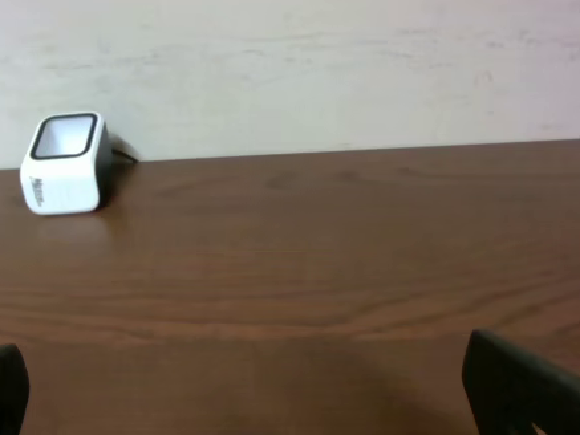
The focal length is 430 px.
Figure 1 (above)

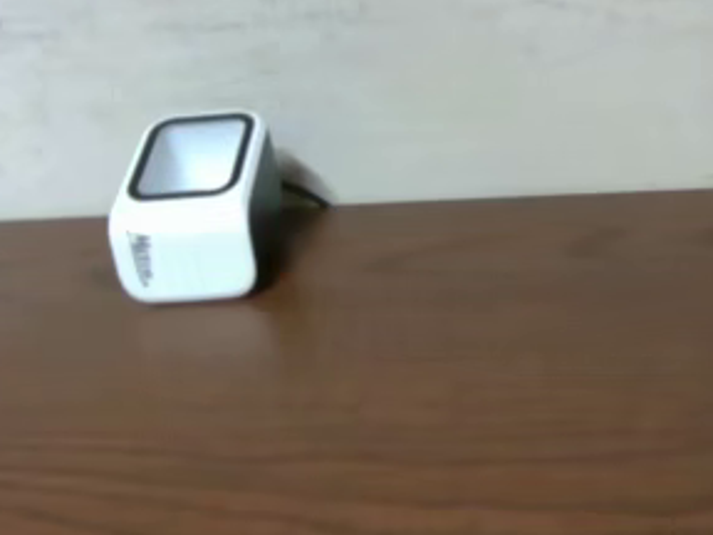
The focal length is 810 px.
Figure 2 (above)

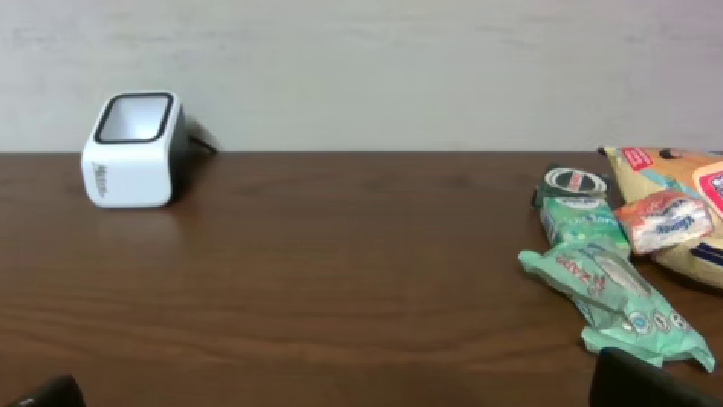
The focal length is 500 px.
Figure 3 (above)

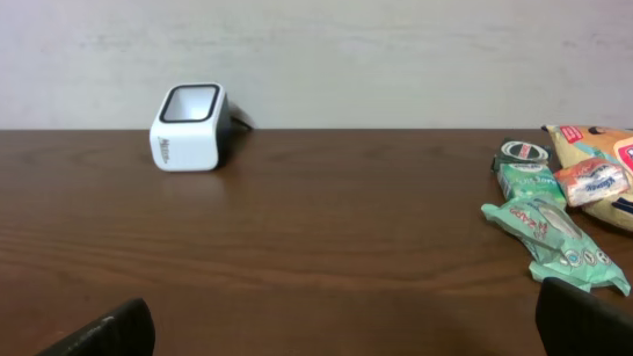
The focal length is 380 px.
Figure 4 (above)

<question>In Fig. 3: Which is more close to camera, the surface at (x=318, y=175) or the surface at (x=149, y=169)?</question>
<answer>The surface at (x=149, y=169)</answer>
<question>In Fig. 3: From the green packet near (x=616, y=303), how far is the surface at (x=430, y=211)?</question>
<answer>20.8 centimetres</answer>
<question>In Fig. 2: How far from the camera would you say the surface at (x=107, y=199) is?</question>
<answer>68.6 centimetres</answer>
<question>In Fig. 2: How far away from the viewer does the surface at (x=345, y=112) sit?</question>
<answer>60.4 centimetres</answer>
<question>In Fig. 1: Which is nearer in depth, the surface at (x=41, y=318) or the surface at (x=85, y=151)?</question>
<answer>The surface at (x=41, y=318)</answer>
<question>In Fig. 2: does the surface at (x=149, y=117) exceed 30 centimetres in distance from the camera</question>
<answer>Yes</answer>
